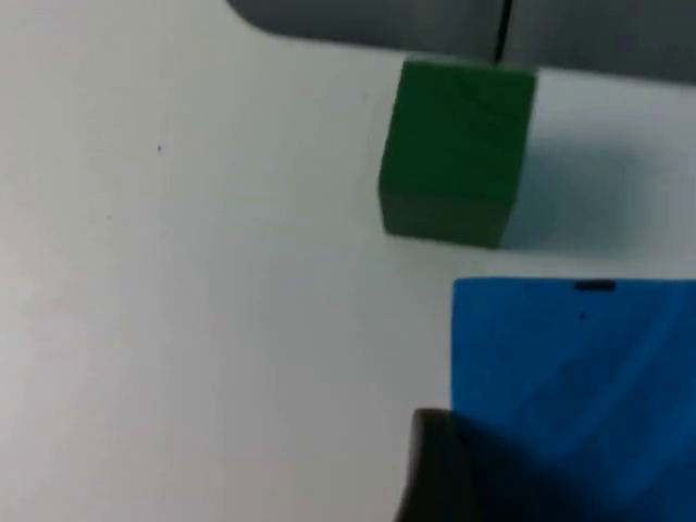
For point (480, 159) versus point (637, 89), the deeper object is point (637, 89).
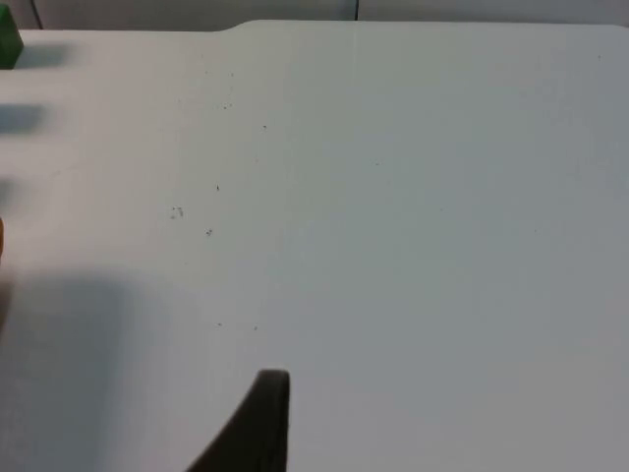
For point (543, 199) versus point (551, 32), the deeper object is point (551, 32).
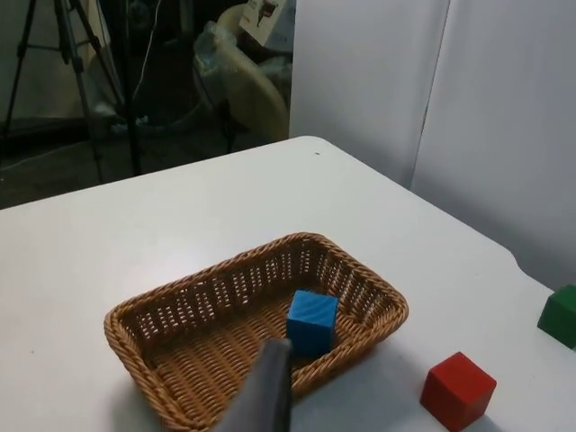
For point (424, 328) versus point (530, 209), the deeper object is point (530, 209).
